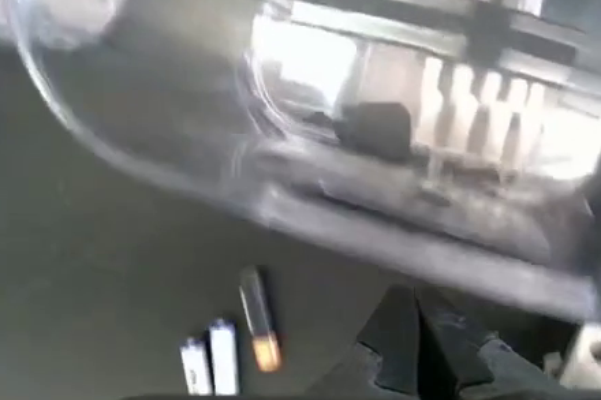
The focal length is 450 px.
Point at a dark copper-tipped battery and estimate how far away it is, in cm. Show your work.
Pixel: (254, 302)
Edges: (247, 269), (271, 370)
Size in the image = sqrt((271 - 247)^2 + (370 - 269)^2) = 104 px
True size: about 4.6 cm
Depth = focal length * true size / size in the image = 450 * 4.6 / 104 = 19.9 cm
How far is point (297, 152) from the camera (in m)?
0.18
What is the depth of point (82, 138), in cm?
18.5
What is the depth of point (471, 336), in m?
0.08
